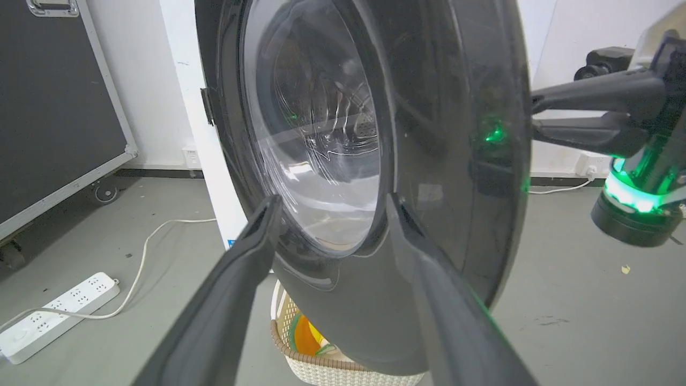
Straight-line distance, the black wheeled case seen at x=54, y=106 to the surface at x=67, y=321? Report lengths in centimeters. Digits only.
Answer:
66.6
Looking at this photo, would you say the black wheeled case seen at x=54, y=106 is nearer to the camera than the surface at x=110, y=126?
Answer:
yes
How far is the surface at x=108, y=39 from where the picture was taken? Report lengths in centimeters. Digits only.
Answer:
93.7
